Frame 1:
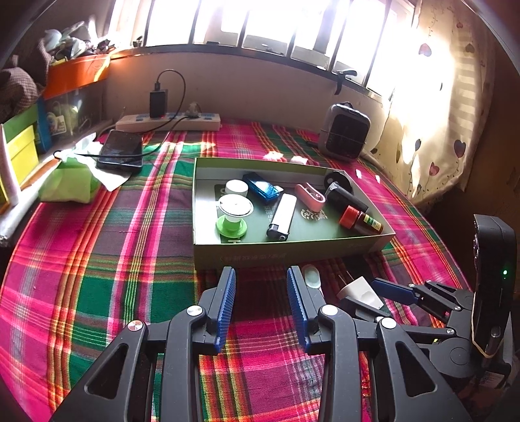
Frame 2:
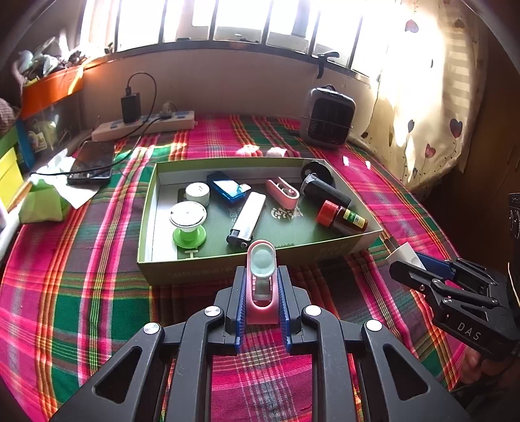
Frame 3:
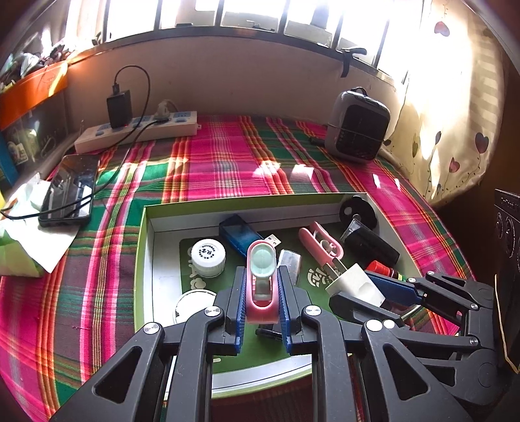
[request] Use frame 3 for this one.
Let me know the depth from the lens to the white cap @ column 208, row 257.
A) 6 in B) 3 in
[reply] A)
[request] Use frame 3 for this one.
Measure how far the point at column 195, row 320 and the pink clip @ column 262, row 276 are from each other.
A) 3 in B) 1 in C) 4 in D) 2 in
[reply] D)
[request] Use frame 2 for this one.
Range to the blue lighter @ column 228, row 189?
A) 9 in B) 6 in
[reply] A)
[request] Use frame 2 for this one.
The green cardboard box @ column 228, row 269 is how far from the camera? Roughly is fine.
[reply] 6 in
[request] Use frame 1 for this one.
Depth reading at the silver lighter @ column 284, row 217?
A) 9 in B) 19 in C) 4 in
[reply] A)
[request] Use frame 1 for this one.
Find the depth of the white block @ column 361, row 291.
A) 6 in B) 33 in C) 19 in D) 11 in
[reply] A)
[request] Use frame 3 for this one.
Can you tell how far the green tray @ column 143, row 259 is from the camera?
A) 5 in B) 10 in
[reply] A)
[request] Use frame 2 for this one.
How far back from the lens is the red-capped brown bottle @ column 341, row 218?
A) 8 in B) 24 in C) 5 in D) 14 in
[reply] A)
